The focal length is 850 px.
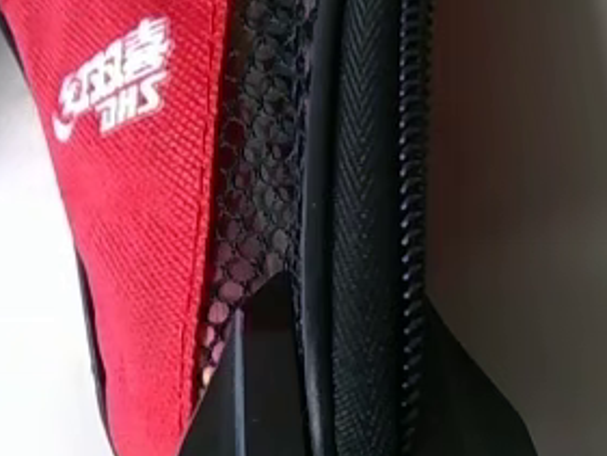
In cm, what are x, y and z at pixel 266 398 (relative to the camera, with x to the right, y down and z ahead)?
(-0.4, 2.0, 9.9)

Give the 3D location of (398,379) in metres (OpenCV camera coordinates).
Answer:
(0.011, 0.017, 0.094)

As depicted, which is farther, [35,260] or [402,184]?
[35,260]

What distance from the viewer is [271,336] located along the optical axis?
0.11 m

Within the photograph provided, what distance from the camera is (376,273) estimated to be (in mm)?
95

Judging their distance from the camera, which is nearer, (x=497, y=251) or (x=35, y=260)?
(x=497, y=251)

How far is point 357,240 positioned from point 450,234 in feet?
0.18

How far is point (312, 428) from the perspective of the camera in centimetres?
9.6

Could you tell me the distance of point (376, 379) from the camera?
9.4cm

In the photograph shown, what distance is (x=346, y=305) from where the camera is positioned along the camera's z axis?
0.10 meters

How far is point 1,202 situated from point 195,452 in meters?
0.20

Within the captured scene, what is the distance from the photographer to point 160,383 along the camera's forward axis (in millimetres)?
145

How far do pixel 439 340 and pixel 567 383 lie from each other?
0.121ft

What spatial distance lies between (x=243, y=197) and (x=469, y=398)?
0.05m

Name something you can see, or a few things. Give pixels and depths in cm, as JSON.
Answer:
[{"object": "black zip edging", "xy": [374, 171], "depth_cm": 9.6}]

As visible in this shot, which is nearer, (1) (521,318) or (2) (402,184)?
(2) (402,184)

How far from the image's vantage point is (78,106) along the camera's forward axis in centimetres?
15.6

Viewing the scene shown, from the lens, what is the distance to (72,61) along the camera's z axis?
0.518 ft
